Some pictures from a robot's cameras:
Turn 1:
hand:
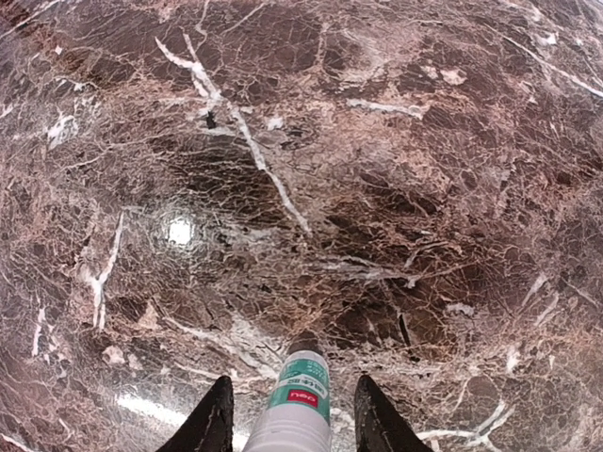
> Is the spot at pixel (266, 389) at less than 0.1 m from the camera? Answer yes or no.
No
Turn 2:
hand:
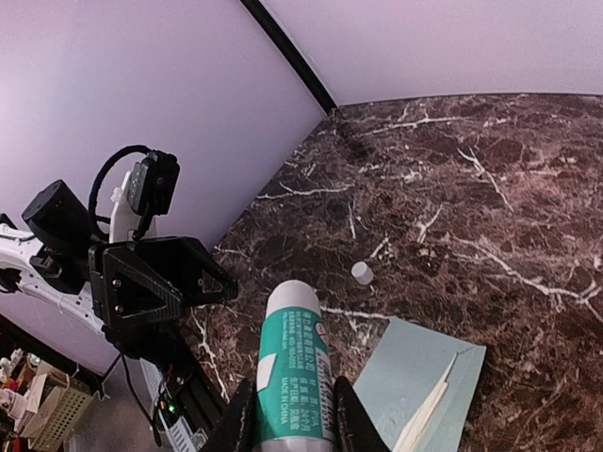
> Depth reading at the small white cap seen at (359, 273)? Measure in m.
0.416
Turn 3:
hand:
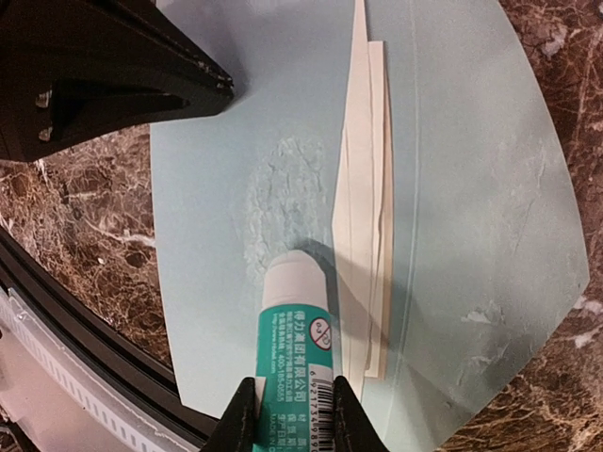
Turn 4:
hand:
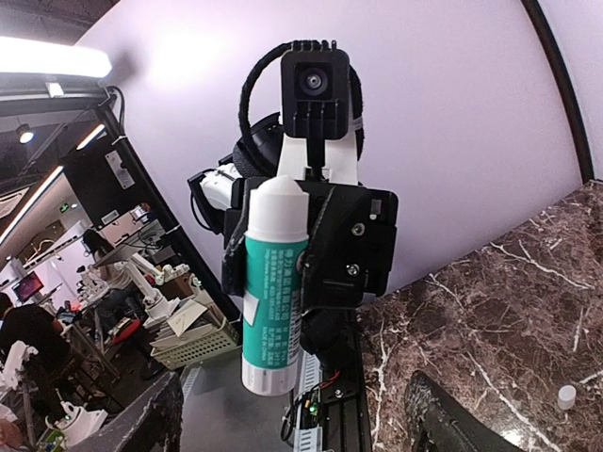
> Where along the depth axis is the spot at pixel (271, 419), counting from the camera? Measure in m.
0.524
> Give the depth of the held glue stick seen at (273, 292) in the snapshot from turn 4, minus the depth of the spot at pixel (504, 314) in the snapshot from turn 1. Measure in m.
-0.031
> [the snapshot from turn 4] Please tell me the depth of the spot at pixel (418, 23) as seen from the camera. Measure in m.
0.548
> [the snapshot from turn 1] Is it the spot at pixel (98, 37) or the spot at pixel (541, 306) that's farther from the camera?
spot at pixel (98, 37)
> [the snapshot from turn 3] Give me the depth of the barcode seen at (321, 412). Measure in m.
0.073
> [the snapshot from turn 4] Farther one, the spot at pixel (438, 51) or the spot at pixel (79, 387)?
spot at pixel (79, 387)
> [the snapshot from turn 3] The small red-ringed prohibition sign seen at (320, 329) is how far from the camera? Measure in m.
0.089
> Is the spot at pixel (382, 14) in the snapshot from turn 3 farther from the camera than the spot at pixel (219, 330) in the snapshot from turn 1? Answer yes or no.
No
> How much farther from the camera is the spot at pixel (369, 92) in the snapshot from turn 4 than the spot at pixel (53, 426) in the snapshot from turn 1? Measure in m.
0.451
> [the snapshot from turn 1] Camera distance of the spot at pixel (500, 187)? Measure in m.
0.150
